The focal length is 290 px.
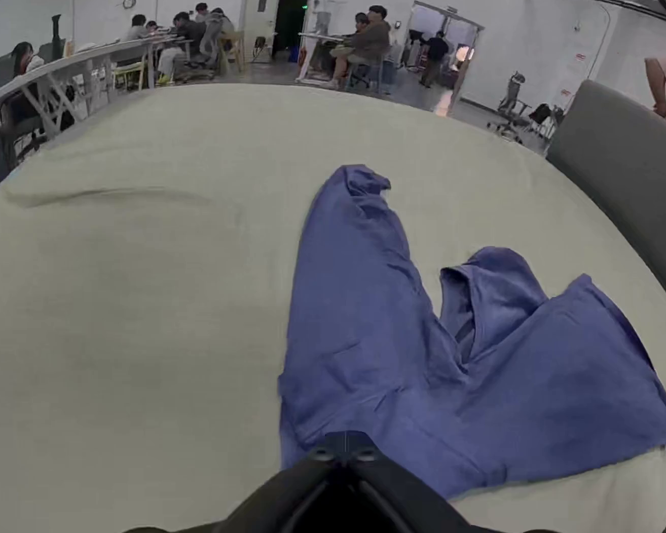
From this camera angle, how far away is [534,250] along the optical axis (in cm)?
42.5

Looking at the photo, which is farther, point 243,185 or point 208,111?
point 208,111

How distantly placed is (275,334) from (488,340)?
21.1cm

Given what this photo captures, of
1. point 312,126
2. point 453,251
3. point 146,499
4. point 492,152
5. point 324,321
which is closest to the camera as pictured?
point 146,499

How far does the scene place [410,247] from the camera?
1.168ft

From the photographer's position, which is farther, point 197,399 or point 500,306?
point 500,306

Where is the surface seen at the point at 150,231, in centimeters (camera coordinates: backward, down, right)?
(-30.8, -4.9, -22.1)

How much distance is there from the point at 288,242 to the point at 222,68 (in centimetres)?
501.0

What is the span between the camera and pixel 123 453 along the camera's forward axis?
5.55 inches

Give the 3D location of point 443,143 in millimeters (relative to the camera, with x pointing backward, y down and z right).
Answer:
(-754, -363, 312)

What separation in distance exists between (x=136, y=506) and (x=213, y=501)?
59 millimetres

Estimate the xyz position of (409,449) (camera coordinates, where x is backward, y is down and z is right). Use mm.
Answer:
(-179, 134, 57)

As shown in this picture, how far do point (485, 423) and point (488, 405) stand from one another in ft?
0.058

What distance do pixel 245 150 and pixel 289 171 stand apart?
11.6 centimetres

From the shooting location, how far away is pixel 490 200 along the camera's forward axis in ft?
1.736

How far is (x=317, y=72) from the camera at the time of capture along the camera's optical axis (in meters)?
3.724

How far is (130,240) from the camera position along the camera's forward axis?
292mm

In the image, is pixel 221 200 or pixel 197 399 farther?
pixel 221 200

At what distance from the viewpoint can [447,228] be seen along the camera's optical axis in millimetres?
409

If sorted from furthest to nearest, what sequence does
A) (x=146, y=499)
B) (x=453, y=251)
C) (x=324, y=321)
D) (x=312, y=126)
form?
(x=312, y=126), (x=453, y=251), (x=324, y=321), (x=146, y=499)

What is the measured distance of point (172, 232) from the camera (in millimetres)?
311

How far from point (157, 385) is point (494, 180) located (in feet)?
2.486

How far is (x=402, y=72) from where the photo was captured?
197.18 inches
